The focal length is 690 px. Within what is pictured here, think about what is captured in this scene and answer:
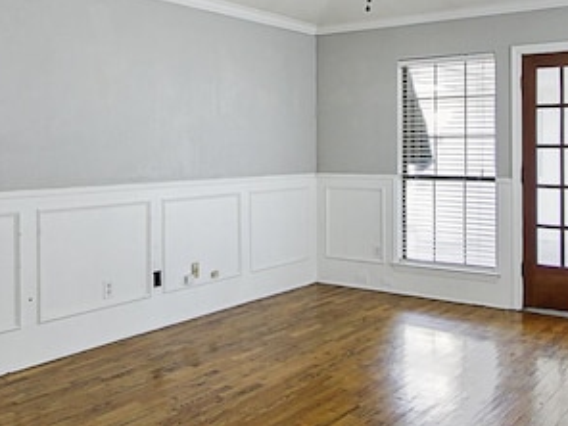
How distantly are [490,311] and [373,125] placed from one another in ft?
6.34

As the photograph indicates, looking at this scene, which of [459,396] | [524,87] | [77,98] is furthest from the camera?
[524,87]

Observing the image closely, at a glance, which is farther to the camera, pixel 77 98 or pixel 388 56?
pixel 388 56

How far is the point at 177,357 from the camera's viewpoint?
4.59 meters

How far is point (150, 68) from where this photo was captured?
16.5 ft

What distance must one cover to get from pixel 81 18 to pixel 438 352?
3.22 metres

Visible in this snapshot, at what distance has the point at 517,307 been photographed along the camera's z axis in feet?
18.5

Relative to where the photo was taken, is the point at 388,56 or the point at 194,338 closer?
the point at 194,338

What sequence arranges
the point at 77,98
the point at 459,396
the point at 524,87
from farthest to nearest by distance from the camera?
the point at 524,87 > the point at 77,98 > the point at 459,396

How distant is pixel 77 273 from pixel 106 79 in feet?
4.30

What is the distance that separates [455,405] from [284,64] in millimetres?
3598

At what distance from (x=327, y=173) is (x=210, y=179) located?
147 cm

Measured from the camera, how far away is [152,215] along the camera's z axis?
5.14 meters

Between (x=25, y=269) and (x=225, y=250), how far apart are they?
1.78 m

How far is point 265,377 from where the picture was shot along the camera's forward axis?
4216 mm

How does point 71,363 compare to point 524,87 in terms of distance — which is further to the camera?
point 524,87

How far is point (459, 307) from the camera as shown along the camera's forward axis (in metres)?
5.73

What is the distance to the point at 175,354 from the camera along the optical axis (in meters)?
4.67

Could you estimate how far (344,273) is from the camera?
6.62 meters

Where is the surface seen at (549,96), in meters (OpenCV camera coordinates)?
(2.13, -0.93, 5.33)

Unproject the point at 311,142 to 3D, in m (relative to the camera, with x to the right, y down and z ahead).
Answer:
(0.28, -0.69, 6.67)

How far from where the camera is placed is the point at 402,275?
6.26 meters

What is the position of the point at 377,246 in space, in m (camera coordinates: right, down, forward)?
(0.86, 0.29, 6.39)
